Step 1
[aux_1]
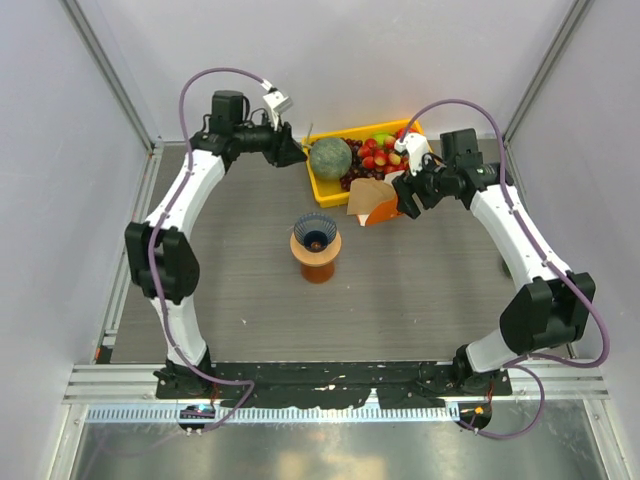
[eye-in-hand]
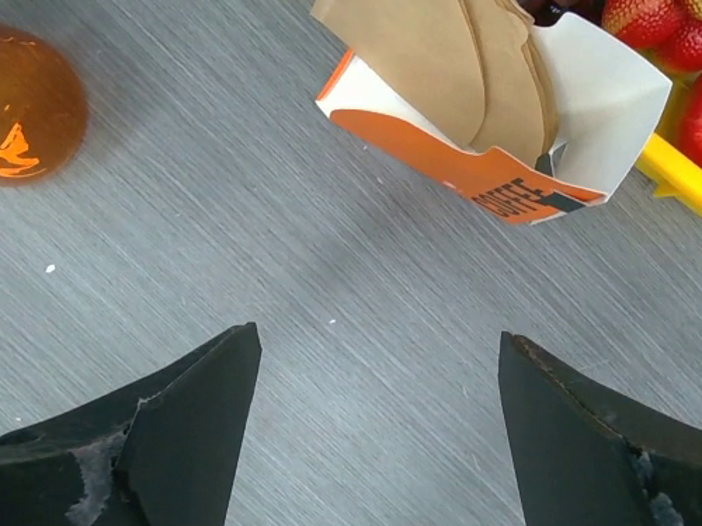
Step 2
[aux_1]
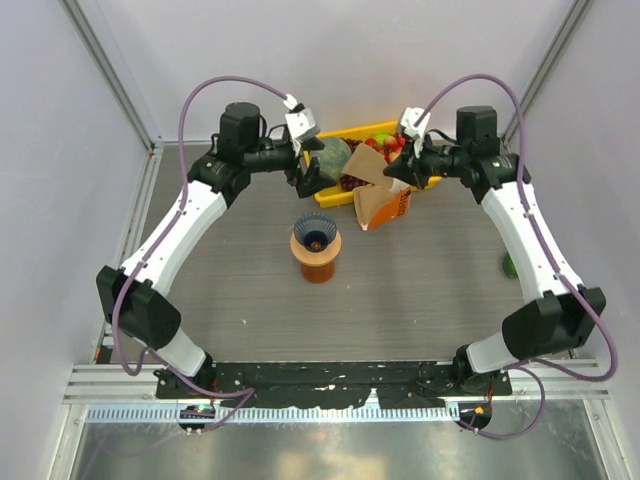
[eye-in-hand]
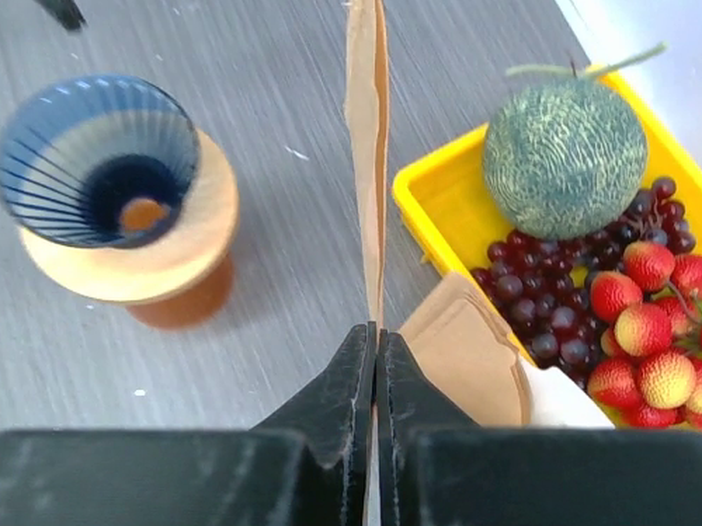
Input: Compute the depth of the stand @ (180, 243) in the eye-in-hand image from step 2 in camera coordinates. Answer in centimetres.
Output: 32.1
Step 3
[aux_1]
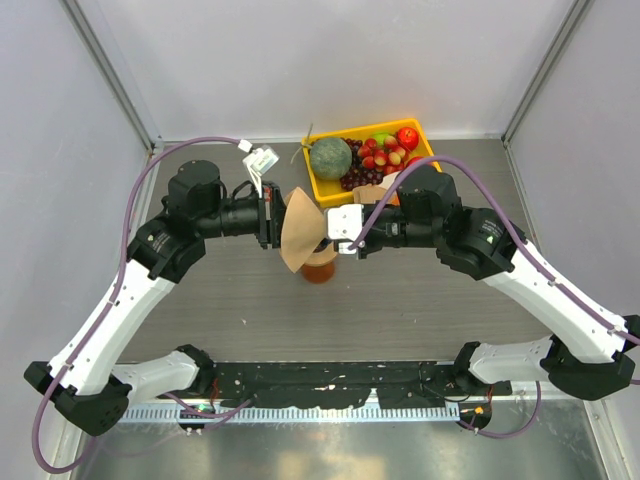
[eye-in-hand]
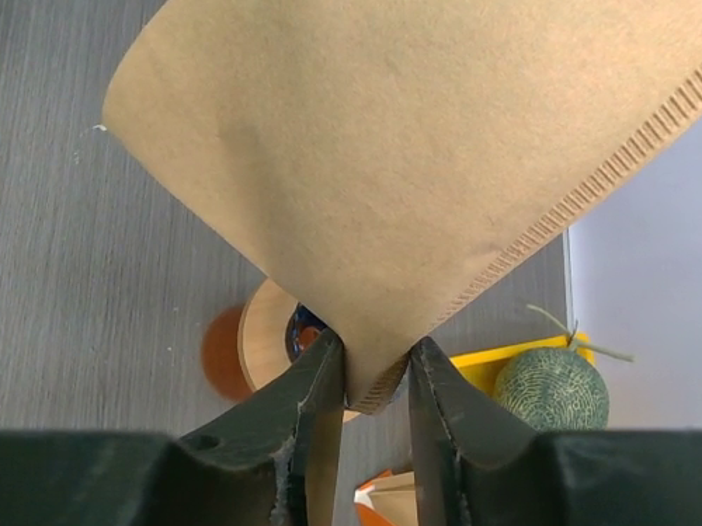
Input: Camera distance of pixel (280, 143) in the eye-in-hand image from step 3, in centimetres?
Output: 12.3
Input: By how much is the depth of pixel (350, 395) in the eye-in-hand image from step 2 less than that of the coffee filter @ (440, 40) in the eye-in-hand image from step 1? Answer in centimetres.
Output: 15.3
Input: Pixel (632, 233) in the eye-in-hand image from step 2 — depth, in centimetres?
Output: 45.7
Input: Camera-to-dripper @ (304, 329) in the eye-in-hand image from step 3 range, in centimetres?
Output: 40.3
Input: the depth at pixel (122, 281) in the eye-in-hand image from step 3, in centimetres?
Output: 46.8
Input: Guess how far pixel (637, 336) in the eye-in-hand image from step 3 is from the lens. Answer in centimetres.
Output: 68.8
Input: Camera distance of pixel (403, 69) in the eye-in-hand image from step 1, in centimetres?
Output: 29.4
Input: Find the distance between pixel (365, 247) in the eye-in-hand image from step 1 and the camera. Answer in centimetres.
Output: 34.0
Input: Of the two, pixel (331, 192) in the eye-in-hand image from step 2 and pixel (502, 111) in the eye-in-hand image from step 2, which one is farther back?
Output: pixel (331, 192) in the eye-in-hand image from step 2
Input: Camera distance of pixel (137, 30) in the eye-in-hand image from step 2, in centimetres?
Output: 53.2
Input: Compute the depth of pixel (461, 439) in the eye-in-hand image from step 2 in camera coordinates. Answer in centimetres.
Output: 3.4
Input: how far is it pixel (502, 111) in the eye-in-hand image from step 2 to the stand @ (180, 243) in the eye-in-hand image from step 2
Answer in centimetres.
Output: 24.5
